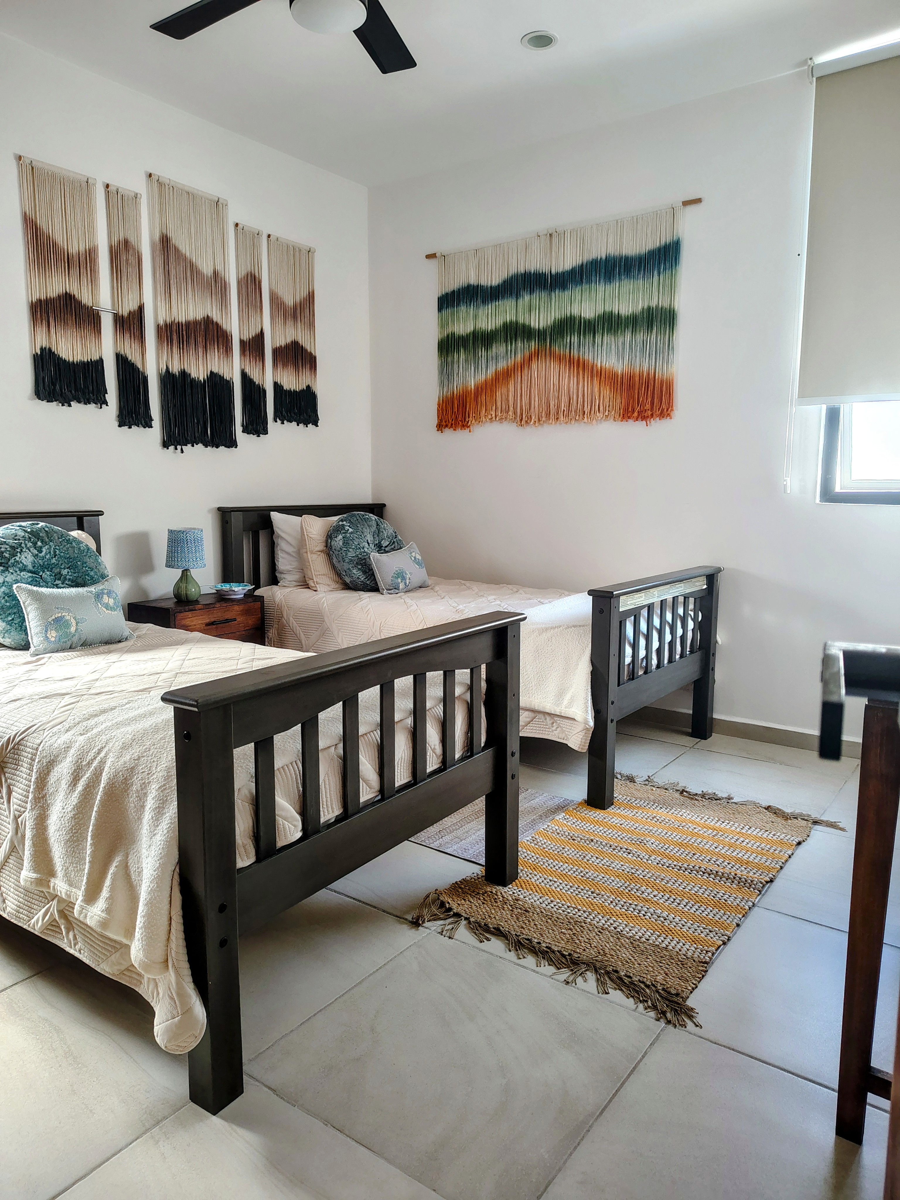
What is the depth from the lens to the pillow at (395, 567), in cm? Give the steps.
Opposite edges: (375, 576), (423, 563)
True size across the line of sight ≈ 24.1 cm
Size in pixels = √((423 - 375)² + (576 - 563)²) = 50 px
Focal length ≈ 830 px
Distance from the camera = focal length · true size / size in pixels = 830 · 24.1 / 50 = 400.1 cm
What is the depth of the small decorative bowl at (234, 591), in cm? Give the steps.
Opposite edges: (214, 588), (255, 588)
True size across the line of sight ≈ 18.2 cm
Size in pixels = 255 - 214 = 41 px
Distance from the camera = focal length · true size / size in pixels = 830 · 18.2 / 41 = 368.4 cm
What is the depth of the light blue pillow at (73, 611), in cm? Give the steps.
Opposite edges: (25, 619), (121, 603)
True size across the line of sight ≈ 29.6 cm
Size in pixels = √((121 - 25)² + (619 - 603)²) = 97 px
Distance from the camera = focal length · true size / size in pixels = 830 · 29.6 / 97 = 253.3 cm
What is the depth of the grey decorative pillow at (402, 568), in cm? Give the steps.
Opposite edges: (375, 576), (423, 563)
True size across the line of sight ≈ 24.1 cm
Size in pixels = √((423 - 375)² + (576 - 563)²) = 50 px
Distance from the camera = focal length · true size / size in pixels = 830 · 24.1 / 50 = 400.1 cm
